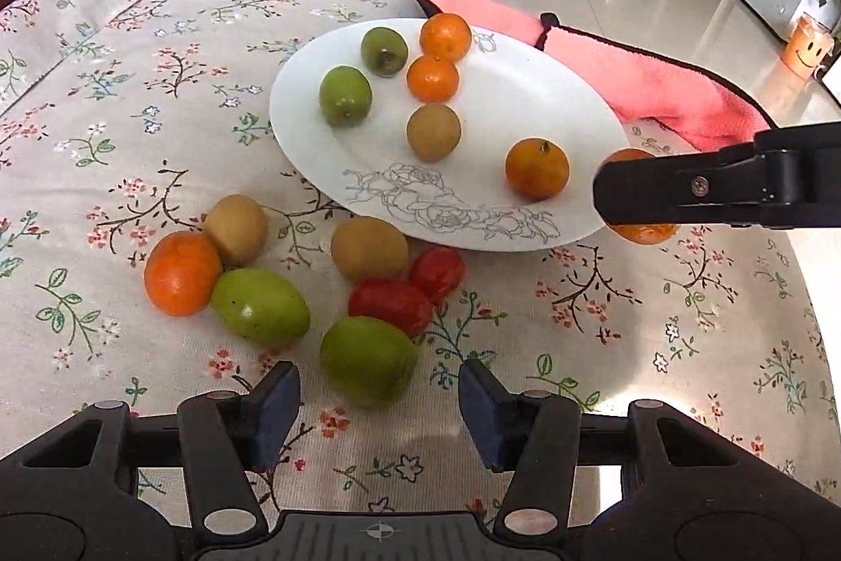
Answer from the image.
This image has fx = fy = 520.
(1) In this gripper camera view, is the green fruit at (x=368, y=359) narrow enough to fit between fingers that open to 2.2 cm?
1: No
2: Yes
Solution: 1
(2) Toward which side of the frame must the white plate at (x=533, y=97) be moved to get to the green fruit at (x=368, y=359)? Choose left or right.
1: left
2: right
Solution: 1
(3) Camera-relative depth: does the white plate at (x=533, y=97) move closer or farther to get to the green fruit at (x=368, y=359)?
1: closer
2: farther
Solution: 1
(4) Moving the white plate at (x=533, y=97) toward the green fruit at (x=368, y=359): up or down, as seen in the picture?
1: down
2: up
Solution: 1
